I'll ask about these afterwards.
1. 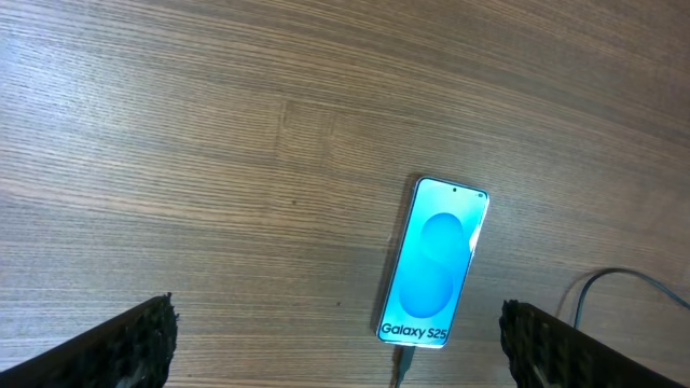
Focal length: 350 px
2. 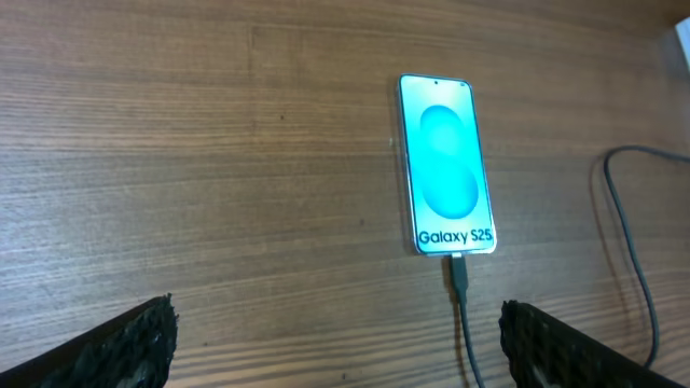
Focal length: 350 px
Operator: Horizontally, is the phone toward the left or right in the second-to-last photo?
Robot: right
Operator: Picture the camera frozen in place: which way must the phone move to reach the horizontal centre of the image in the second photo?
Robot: left
